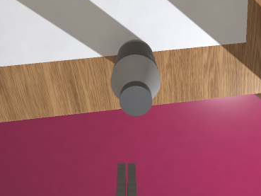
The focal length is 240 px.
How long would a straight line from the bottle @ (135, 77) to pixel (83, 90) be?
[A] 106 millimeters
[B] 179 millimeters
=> B
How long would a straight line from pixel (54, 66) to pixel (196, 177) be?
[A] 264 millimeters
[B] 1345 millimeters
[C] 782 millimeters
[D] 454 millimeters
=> B
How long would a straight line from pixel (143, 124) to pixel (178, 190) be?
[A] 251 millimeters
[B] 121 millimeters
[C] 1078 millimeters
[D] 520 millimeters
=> D
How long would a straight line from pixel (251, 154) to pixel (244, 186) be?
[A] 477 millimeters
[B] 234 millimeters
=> B
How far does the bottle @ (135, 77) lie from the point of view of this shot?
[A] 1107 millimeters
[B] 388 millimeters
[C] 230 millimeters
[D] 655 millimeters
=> C
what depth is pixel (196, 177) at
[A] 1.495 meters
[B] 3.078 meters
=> A
